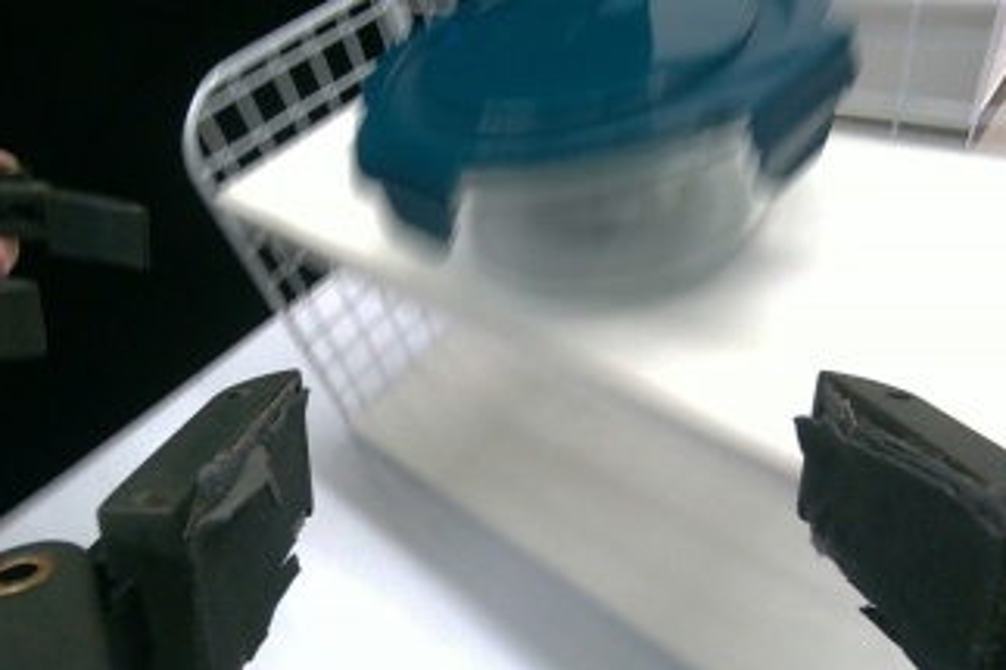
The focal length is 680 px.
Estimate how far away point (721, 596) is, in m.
0.34
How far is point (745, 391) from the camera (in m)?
0.19
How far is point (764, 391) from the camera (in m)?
0.19
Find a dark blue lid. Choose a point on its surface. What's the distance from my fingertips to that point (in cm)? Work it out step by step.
Where the fingertips would meet: pixel (550, 413), depth ≈ 11.2 cm
Dark blue lid: pixel (534, 82), depth ≈ 19.5 cm
Ahead = object depth − fingertip depth = 19.5 − 11.2 = 8.3 cm
Right of the fingertips ≈ 0.2 cm
Down from the fingertips ≈ -9.0 cm
Straight-line distance = √(ahead² + right² + down²) = √(8.3² + 0.2² + (-9.0)²) = 12.2 cm
